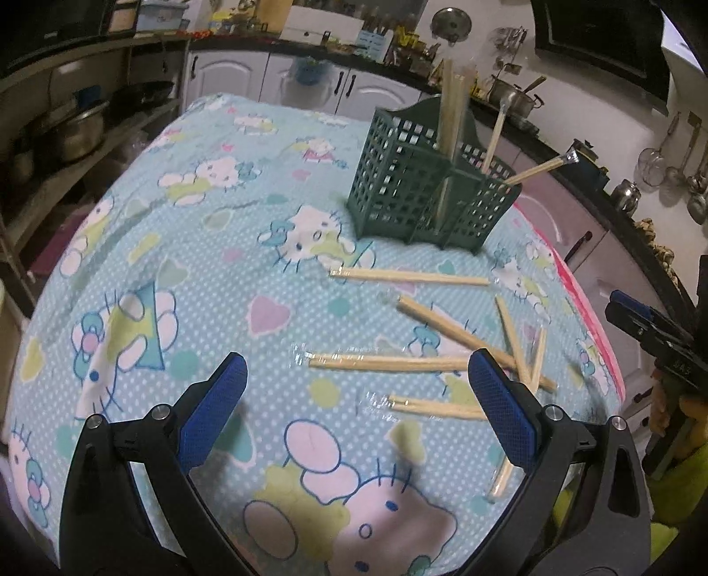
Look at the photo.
From where the picture was taken, the spot at (556,330) is about 28.2 cm away.
From where the picture was taken, the spot at (422,108) is about 24.6 cm away.
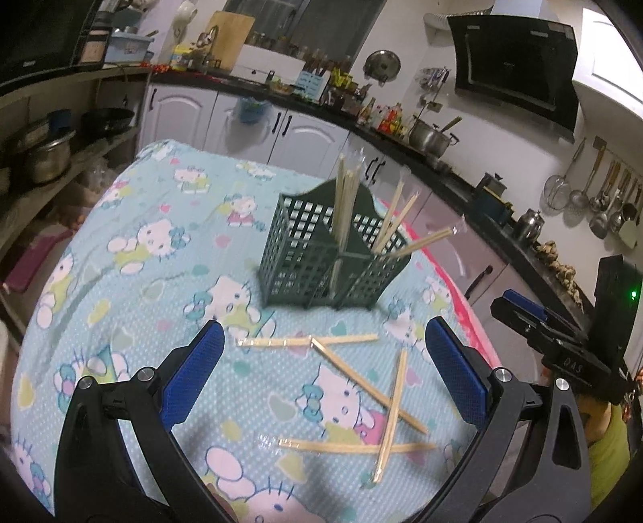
From where the picture was taken, the spot at (316,368) is about 25.9 cm away.
From where the picture was taken, the spot at (352,432) is about 20.8 cm away.
